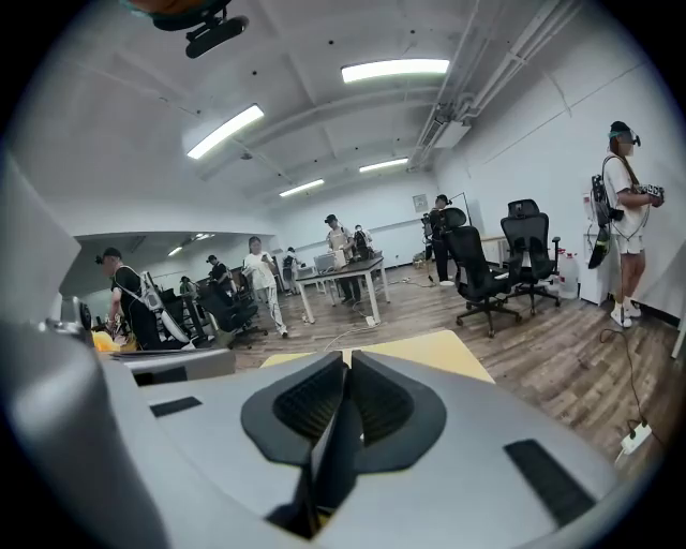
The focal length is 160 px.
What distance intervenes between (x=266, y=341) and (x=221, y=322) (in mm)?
720

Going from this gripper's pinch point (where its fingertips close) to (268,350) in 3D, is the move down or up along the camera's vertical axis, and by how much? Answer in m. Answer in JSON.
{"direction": "down", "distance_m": 0.929}

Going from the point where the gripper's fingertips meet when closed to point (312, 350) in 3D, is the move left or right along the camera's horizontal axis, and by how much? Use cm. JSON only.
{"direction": "left", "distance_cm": 40.5}

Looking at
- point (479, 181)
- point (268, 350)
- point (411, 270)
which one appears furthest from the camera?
point (411, 270)

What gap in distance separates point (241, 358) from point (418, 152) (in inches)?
224.80

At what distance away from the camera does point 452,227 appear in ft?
3.877

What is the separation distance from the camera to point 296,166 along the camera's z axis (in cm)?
359.4

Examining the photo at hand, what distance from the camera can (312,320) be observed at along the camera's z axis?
2.468 metres

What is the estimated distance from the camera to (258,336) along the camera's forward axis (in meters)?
2.304

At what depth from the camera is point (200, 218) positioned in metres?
2.519

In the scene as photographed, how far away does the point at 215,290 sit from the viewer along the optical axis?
2.322 meters

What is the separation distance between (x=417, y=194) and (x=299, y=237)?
412.8 centimetres

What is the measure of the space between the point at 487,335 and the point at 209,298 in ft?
11.486

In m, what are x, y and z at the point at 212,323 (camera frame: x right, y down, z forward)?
(-2.954, 1.077, 2.856)

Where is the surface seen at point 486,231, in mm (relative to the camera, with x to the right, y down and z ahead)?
(2987, -930, 2886)

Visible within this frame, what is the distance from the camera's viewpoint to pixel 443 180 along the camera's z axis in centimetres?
401.4

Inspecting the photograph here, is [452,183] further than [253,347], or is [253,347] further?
[452,183]

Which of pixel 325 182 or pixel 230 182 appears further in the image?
pixel 325 182

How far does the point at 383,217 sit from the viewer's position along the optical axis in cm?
495.5

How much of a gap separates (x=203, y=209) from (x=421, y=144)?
495.8 cm

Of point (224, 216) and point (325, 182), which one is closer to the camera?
point (224, 216)

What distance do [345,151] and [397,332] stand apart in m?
4.071

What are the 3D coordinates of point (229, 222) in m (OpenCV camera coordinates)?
(-2.855, -1.228, 3.315)

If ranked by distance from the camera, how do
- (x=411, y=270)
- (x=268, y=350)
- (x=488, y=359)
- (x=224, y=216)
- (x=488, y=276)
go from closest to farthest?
(x=488, y=359)
(x=488, y=276)
(x=268, y=350)
(x=224, y=216)
(x=411, y=270)

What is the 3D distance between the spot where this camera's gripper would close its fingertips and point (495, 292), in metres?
1.609

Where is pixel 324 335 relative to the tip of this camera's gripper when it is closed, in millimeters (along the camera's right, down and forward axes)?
(-313, 741, 1913)

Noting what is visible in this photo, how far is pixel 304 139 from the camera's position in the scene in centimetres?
272.4
